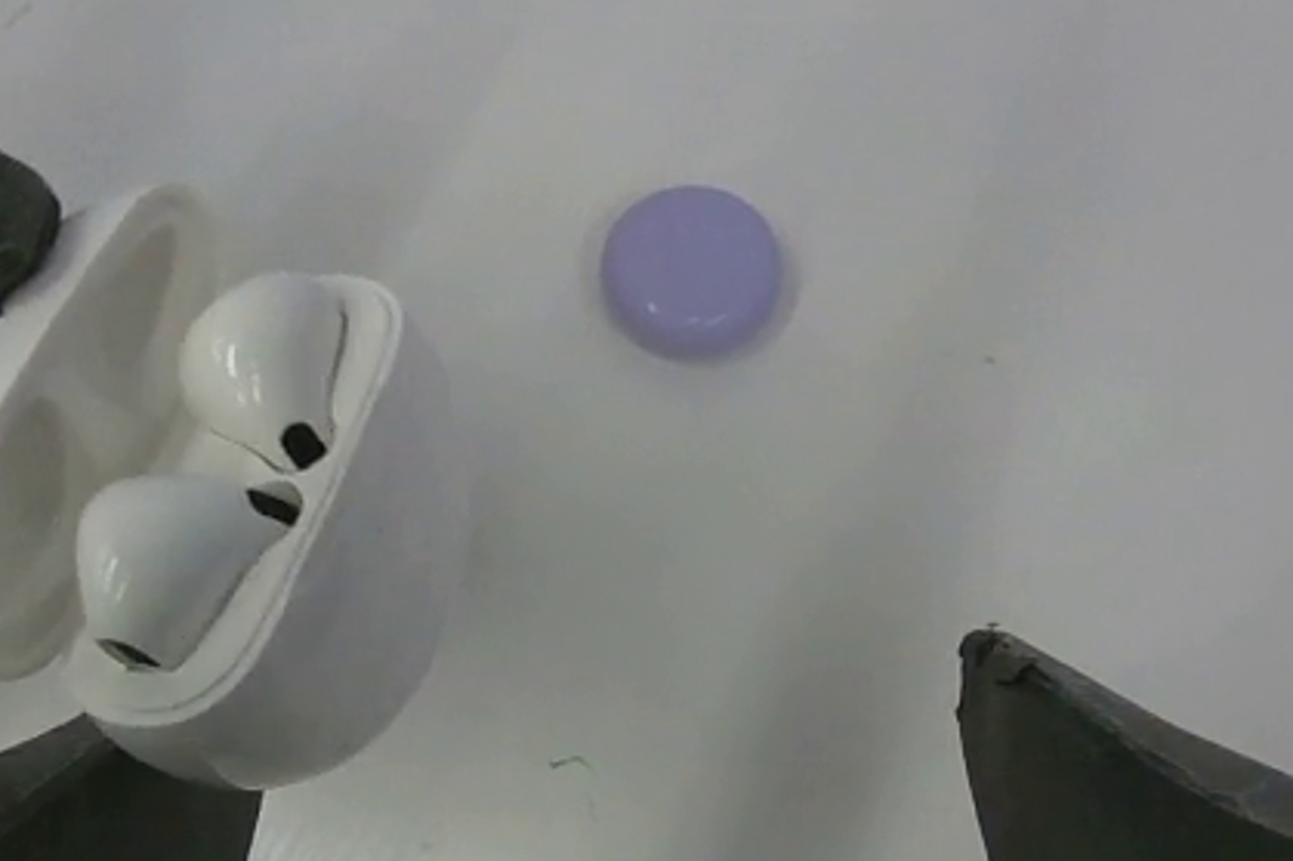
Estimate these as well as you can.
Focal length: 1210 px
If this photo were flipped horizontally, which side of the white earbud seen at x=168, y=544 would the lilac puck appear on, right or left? left
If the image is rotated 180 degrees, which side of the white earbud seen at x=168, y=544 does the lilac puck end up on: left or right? left
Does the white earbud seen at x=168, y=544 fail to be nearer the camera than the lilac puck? no
